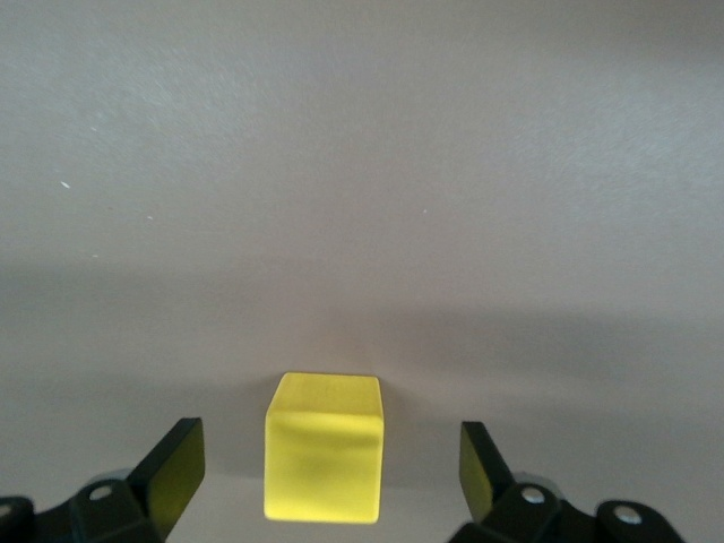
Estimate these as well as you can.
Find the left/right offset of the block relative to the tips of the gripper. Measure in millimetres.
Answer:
left: 5 mm
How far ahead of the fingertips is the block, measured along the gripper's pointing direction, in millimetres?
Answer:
16 mm
